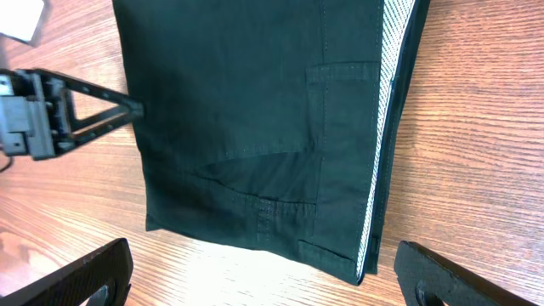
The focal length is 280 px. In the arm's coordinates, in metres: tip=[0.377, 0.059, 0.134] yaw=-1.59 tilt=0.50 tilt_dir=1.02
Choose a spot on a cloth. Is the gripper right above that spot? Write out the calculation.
Cloth: at (265, 131)
Where the gripper would land: (345, 168)
Offset right in the picture ~ -0.072 m
Offset up in the picture ~ 0.026 m
Picture right, in the arm's axes = (cos(yaw), sin(yaw)) = (cos(-1.59), sin(-1.59)) = (-0.019, -1.000)
Picture up, in the arm's axes = (-sin(yaw), cos(yaw)) = (1.000, -0.019)
Move = offset right * picture right + offset up * picture up = -0.072 * (-0.019, -1.000) + 0.026 * (1.000, -0.019) = (0.027, 0.072) m
Target = tip + move = (0.377, 0.059) + (0.027, 0.072) = (0.404, 0.131) m
Length of the move = sqrt(0.027**2 + 0.072**2) = 0.077 m
Lined up (within 0.02 m)? 0.077 >= 0.02, so no
